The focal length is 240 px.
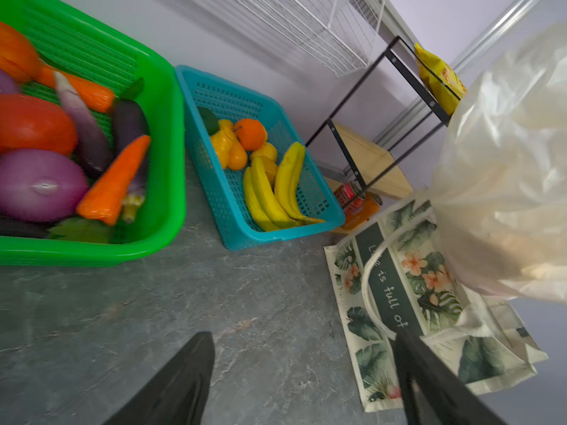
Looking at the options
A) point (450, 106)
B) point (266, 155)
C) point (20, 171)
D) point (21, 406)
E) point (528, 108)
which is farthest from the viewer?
point (266, 155)

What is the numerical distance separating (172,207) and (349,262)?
0.367 m

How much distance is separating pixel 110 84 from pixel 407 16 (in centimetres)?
62.1

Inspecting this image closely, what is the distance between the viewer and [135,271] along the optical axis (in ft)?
1.059

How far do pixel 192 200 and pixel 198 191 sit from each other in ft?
0.082

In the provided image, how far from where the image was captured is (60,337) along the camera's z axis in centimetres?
25.4

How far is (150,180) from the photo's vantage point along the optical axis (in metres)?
0.357

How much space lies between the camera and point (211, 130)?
1.570ft

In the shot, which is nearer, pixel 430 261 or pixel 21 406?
pixel 21 406

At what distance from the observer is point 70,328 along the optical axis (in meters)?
0.262

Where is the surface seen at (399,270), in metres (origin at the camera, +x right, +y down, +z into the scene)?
(0.208, 0.096, 0.415)

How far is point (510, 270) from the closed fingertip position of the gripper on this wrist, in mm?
219

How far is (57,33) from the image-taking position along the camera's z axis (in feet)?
1.224

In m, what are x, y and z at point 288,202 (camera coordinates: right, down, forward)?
(0.014, -0.021, 0.515)

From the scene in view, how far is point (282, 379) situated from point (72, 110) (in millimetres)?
463

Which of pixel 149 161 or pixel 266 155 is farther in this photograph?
pixel 266 155

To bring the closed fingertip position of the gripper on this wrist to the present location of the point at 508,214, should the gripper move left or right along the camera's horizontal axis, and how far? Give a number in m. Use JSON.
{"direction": "right", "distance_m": 0.179}

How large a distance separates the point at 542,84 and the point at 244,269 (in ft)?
1.320

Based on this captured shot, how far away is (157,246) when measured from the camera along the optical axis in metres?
0.255

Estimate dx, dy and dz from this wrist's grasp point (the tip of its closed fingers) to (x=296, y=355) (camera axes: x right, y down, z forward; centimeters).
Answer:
(1.6, 16.5, 29.1)

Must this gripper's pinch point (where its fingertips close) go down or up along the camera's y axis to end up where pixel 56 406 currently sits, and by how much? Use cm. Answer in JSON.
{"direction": "down", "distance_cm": 11.3}

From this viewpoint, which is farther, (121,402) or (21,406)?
(121,402)

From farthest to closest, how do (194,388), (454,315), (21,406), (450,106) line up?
(450,106), (454,315), (21,406), (194,388)

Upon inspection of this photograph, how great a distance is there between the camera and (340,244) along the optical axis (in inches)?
21.84

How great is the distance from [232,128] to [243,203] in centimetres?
16.3

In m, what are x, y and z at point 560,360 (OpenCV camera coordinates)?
(0.619, 0.310, 0.495)

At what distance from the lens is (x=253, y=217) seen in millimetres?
475
